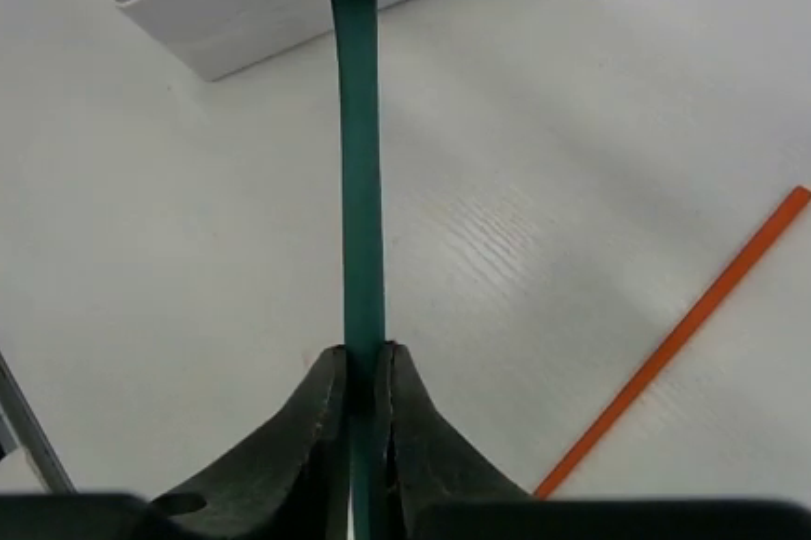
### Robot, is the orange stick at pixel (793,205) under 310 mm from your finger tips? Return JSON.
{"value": true}

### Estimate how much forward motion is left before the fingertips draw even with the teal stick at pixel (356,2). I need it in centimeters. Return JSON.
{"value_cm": 3.7}

